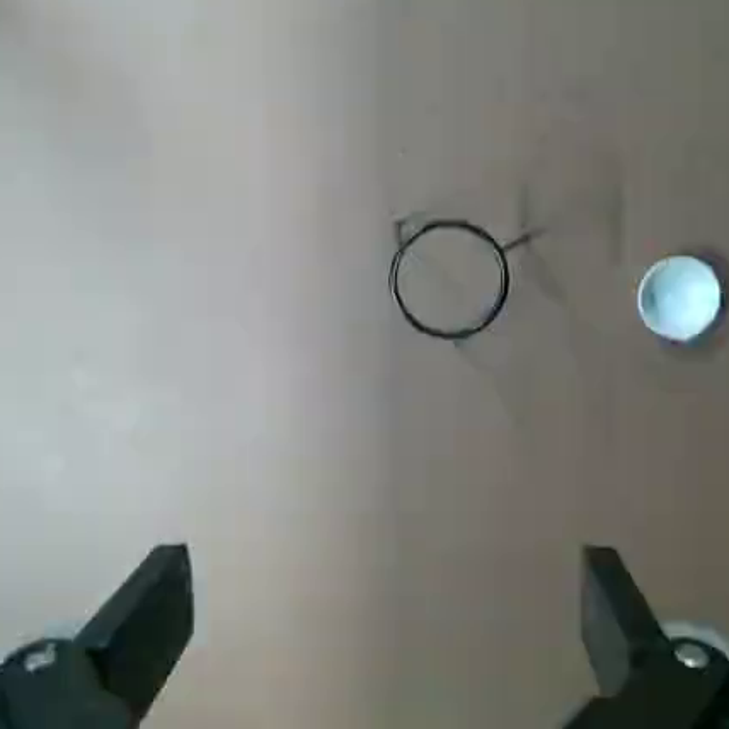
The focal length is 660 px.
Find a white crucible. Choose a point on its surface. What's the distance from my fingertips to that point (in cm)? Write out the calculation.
Where the fingertips would meet: at (391, 554), depth ~ 15.6 cm
White crucible: at (677, 295), depth ~ 55.0 cm
Forward = object depth - fingertip depth = 55.0 - 15.6 = 39.4 cm
Right of the fingertips ~ 21.6 cm
Down from the fingertips ~ -7.8 cm
Total distance = sqrt(forward**2 + right**2 + down**2) = sqrt(39.4**2 + 21.6**2 + (-7.8)**2) = 45.6 cm
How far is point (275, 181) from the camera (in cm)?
57.4
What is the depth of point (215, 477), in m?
0.619
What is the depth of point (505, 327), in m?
0.577
